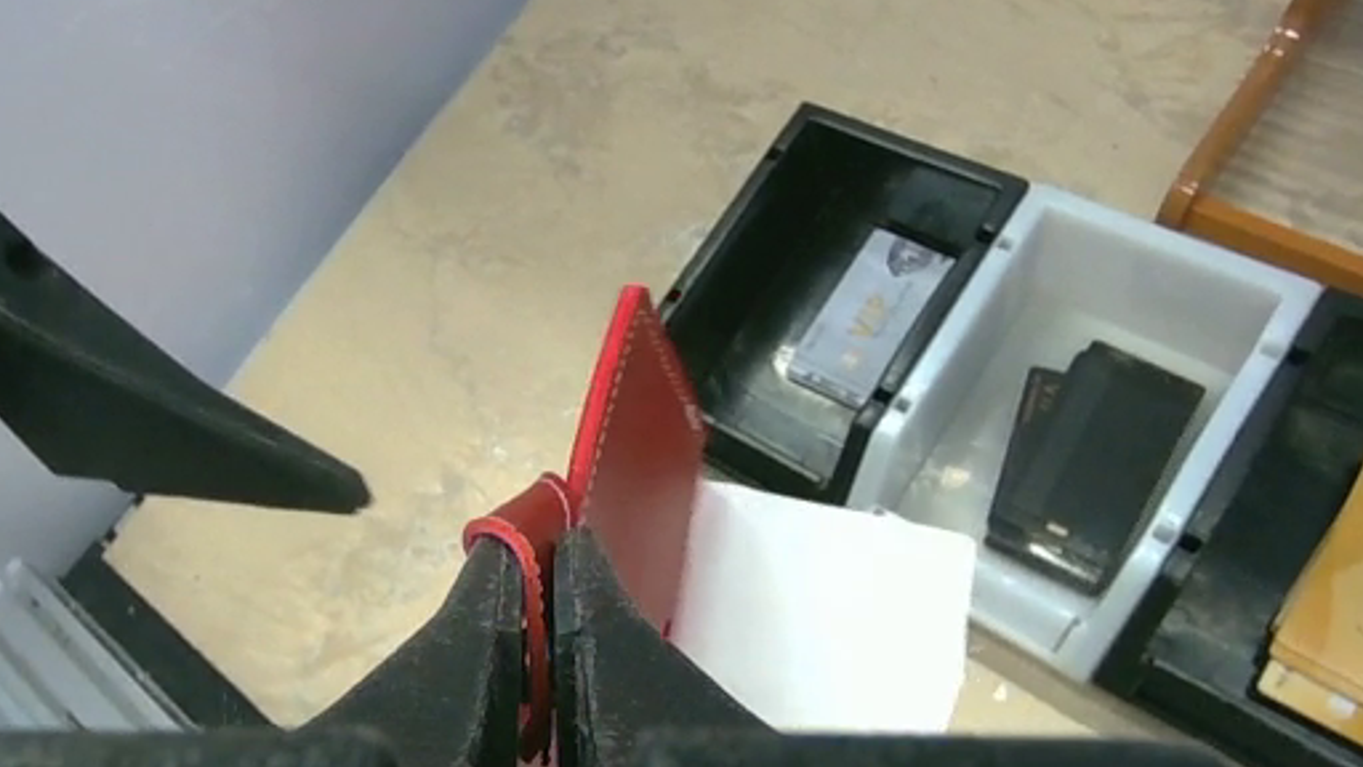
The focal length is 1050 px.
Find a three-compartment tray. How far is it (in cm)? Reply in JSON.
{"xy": [1252, 296], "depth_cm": 42.9}
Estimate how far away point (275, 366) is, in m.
0.683
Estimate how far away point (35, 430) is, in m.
0.219
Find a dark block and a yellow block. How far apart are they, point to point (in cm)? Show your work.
Dark block: at (1092, 456), depth: about 48.0 cm
Yellow block: at (1332, 589), depth: about 42.7 cm
Difference in the image plane: about 9.1 cm
Depth difference = 48.0 - 42.7 = 5.3 cm
Distance = sqrt(difference in the image plane^2 + depth difference^2) = sqrt(9.1^2 + 5.3^2) = 10.5 cm
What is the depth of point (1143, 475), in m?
0.471
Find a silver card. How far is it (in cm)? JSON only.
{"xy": [866, 320], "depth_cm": 54.6}
